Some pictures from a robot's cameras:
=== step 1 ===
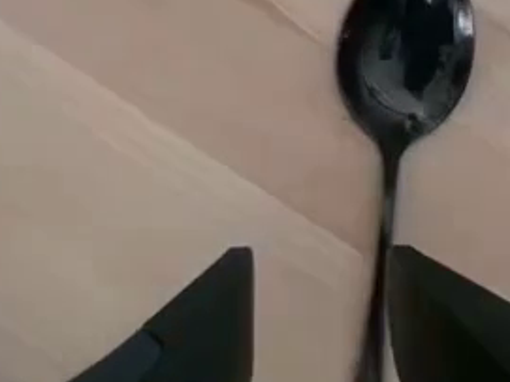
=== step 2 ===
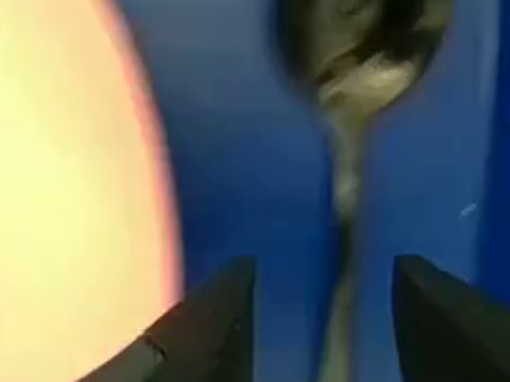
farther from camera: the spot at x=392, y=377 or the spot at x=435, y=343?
the spot at x=392, y=377
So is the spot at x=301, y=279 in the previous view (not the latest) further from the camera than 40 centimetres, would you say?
no
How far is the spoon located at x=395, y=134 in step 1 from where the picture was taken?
16 centimetres
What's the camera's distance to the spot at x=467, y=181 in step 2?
14 centimetres
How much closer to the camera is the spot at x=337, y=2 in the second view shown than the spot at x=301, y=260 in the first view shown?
5 centimetres
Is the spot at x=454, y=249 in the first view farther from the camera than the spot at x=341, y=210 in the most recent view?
yes
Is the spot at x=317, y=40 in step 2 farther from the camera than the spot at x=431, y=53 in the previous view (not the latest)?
no
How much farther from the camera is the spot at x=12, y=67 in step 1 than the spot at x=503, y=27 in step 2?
5 centimetres
